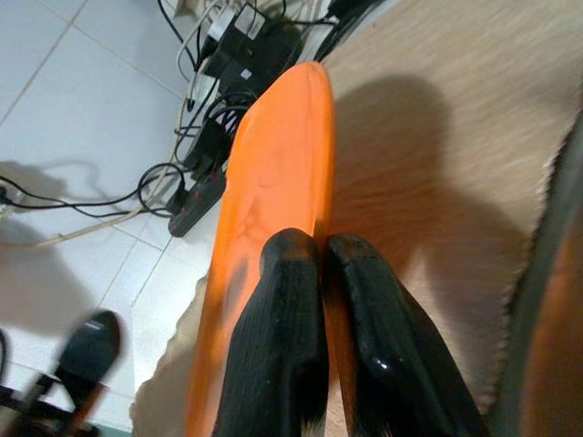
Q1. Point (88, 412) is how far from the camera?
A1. approx. 20.6 centimetres

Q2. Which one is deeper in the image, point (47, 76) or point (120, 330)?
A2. point (47, 76)

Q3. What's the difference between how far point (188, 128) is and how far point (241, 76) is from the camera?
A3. approx. 12.6 centimetres

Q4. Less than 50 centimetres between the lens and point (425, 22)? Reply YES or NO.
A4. YES

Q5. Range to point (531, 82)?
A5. approx. 13.5 centimetres

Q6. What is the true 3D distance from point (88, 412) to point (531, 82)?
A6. approx. 27.0 centimetres

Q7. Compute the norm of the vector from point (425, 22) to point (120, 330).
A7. approx. 26.5 centimetres

